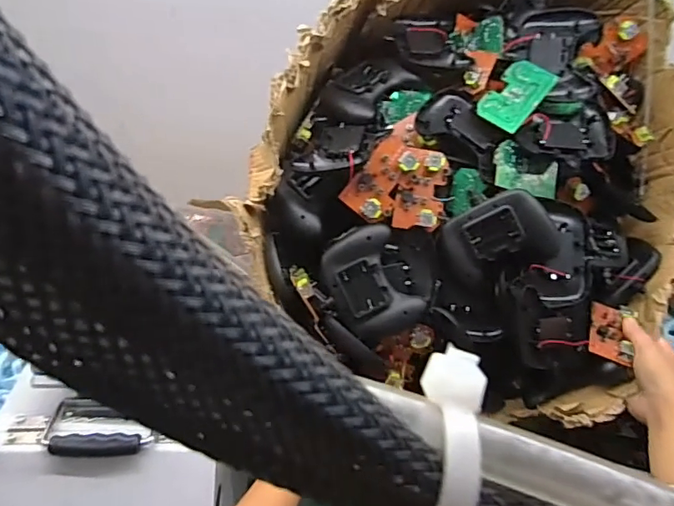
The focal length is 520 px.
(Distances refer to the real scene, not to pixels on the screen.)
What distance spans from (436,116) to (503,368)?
0.33 meters

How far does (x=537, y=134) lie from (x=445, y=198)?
5.04 inches

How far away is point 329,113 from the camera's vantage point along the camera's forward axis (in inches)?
24.83

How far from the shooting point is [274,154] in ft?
1.88

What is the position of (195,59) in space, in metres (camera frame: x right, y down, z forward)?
(-0.562, -0.768, 2.062)

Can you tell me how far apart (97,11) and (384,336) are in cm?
200.6

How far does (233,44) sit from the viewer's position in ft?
6.66

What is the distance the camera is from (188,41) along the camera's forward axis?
6.675 ft

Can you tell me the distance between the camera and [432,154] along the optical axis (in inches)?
23.23

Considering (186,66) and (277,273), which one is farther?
(186,66)

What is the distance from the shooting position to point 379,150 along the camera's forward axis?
22.92 inches

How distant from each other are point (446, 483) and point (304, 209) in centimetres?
55.0

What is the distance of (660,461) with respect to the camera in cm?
47.6

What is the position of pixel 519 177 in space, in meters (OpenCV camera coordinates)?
(0.215, -0.089, 0.613)

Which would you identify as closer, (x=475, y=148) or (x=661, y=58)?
(x=475, y=148)

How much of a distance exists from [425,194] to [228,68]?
1.70 meters

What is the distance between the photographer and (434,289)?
589mm

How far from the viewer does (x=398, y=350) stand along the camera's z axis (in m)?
0.60

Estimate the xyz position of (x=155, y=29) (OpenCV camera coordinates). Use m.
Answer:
(-0.707, -0.869, 2.020)

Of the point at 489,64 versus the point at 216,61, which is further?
the point at 216,61

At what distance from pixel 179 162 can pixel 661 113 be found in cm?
195.4

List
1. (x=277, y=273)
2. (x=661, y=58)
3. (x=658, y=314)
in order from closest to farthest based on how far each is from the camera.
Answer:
(x=277, y=273), (x=658, y=314), (x=661, y=58)

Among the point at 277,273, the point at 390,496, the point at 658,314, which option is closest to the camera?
the point at 390,496
